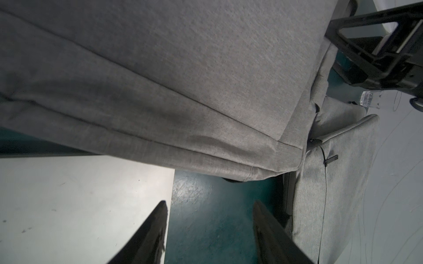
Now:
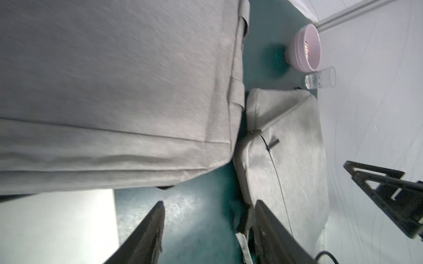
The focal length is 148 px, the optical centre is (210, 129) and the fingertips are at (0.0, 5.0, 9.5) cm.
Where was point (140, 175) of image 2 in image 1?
[224, 164]
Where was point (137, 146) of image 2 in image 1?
[225, 131]
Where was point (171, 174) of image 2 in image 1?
[248, 170]
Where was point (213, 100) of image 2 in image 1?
[301, 97]
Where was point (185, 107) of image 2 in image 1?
[278, 97]
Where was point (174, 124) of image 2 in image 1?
[263, 115]
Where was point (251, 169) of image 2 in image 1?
[304, 180]
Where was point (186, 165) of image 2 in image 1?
[262, 164]
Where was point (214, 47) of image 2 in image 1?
[322, 32]
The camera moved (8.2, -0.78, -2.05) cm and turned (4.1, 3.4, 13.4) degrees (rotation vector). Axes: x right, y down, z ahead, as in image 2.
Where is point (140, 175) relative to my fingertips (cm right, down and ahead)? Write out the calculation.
Same point in image 1: (224, 164)
Lens distortion: small
Corrected for the turn = (224, 164) rotated by (-4.1, -3.4, -13.4) degrees = (224, 172)
Shift in x = 224 − 140 = 84 px
Pixels from centre = 224 − 210 = 14 px
Depth = (focal length × move right − pixels from centre × move ahead) ÷ shift = (148 × 8.2 − 14 × (-2.05)) ÷ 84 = (1213.6 − (-28.7)) ÷ 84 = 1242.3 ÷ 84 = 14.8 cm
Right of the camera ≈ -7.0 cm
Down from the camera ≈ 4.3 cm
Offset = (right, down, depth) − fingertips = (-7.0, 4.3, 14.8) − (0.0, 5.0, 9.5) = (-7.0, -0.7, 5.3) cm
If I closed now, would that point be between the fingertips? no
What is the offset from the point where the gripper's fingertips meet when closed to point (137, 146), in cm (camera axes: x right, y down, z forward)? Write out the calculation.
Same point in image 1: (225, 131)
Lens distortion: small
Corrected for the turn = (225, 131) rotated by (-4.1, -3.4, -13.4) degrees = (218, 139)
Shift in x = 218 − 137 = 81 px
Pixels from centre = 218 − 210 = 8 px
Depth = (focal length × move right − pixels from centre × move ahead) ÷ shift = (148 × 8.2 − 8 × (-2.05)) ÷ 81 = (1213.6 − (-16.4)) ÷ 81 = 1230 ÷ 81 = 15.2 cm
Right of the camera = (x − centre x) × depth ÷ focal length = (137 − 210) × 15.2 ÷ 148 = -7.5 cm
Down from the camera = (y − centre y) × depth ÷ focal length = (146 − 129) × 15.2 ÷ 148 = 1.7 cm
Offset = (right, down, depth) − fingertips = (-7.5, 1.7, 15.2) − (0.0, 5.0, 9.5) = (-7.5, -3.3, 5.7) cm
If I closed now, would that point be between the fingertips? no
